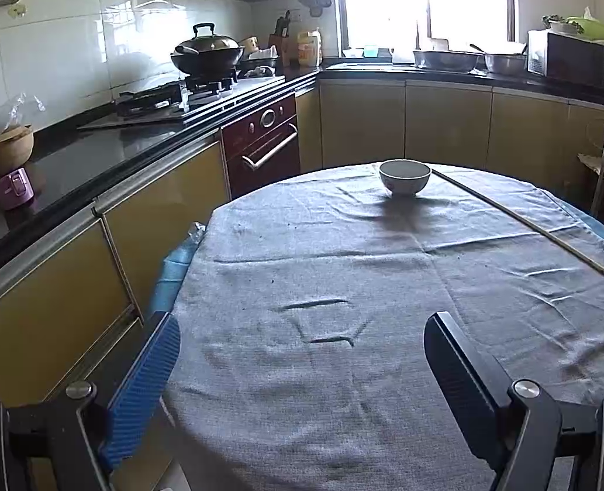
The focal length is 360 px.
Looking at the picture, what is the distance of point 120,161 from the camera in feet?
1.86

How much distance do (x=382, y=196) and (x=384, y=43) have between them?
5.663 ft

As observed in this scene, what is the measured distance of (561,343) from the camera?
1.194ft

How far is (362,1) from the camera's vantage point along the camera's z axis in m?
1.86

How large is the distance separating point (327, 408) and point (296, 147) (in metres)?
1.20

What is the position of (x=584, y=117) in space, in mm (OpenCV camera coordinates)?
(1379, -588, 1264)

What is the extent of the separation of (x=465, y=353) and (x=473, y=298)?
42.3cm

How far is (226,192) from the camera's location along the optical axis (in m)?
0.93

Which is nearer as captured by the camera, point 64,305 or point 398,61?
point 64,305

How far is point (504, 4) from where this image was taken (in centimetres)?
159.4

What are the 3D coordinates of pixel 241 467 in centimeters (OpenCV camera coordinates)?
(-5.5, 20.9, 28.8)

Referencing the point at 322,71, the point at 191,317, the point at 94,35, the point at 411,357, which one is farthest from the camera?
the point at 322,71

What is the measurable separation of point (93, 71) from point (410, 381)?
129.7 cm

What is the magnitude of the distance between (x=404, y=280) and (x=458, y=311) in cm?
9.7

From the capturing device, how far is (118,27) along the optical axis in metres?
1.04

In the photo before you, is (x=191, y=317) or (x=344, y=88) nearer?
(x=191, y=317)

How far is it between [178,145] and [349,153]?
1196mm

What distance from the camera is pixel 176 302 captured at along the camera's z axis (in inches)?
19.39

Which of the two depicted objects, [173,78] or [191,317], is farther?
[173,78]

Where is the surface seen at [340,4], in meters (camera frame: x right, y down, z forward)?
(0.247, -1.495, 1.878)

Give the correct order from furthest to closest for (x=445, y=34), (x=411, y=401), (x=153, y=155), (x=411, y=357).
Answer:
1. (x=445, y=34)
2. (x=153, y=155)
3. (x=411, y=357)
4. (x=411, y=401)

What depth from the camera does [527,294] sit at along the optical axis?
0.45 m

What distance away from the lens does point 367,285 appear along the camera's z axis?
513mm
